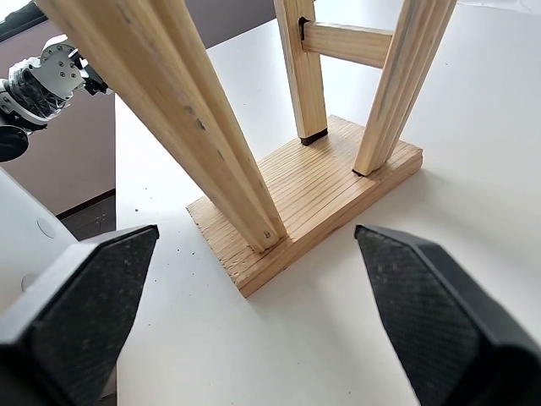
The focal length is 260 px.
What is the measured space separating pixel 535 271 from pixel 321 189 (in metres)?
0.173

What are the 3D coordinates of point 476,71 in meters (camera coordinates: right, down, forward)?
(0.295, -0.204, 0.357)

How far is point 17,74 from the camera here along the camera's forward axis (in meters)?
0.324

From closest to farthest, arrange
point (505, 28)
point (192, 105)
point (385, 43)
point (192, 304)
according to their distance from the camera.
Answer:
point (192, 105) → point (385, 43) → point (192, 304) → point (505, 28)

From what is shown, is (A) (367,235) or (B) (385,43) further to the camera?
(B) (385,43)

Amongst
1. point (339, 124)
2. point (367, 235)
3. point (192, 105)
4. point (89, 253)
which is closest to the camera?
point (89, 253)

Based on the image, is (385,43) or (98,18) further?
(385,43)

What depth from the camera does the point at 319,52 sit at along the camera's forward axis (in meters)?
0.241

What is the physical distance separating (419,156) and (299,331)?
0.207m

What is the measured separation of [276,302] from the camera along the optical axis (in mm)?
225

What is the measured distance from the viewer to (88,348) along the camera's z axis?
62mm

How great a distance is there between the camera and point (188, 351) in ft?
0.714

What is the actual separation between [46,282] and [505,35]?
0.623m

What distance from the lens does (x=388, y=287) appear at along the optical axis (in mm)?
80

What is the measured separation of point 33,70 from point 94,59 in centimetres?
34.3

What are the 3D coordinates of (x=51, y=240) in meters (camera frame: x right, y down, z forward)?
(-0.181, 0.020, 0.216)

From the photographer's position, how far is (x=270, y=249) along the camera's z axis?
23.3 centimetres

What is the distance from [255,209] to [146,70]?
10.9cm

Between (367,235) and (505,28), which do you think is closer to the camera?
(367,235)

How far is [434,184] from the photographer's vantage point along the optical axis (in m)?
0.254

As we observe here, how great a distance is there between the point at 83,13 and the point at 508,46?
54.4cm

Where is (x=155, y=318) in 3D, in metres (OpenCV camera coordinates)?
(-0.106, 0.097, 0.247)

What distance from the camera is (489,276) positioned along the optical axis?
0.191 metres
